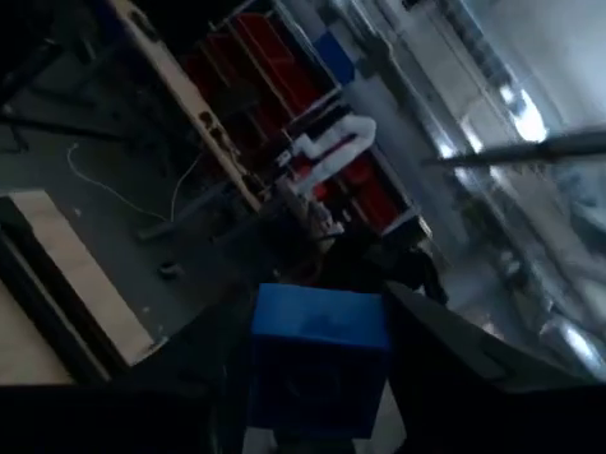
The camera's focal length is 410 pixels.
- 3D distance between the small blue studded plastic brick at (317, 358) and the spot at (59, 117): 3.06 meters.
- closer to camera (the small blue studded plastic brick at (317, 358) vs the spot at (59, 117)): The small blue studded plastic brick at (317, 358).
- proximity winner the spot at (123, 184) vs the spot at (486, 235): The spot at (123, 184).
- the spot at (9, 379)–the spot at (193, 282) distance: 2.53 meters.
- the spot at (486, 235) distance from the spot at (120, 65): 3.96 meters.
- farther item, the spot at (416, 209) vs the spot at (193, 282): The spot at (416, 209).
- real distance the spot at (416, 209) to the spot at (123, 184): 2.94 meters.
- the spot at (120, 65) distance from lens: 3.54 meters.
